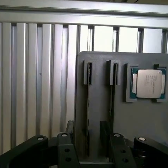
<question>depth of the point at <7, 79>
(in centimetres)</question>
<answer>21.3 cm</answer>
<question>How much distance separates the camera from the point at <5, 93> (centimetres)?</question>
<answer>21.3 cm</answer>
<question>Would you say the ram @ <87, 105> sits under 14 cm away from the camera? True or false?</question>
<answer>false</answer>
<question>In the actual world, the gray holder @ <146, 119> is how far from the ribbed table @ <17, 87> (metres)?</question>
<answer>0.213 m</answer>
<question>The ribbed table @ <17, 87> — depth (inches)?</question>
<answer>8.4 in</answer>
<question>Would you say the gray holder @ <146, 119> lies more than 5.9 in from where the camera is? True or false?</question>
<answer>true</answer>
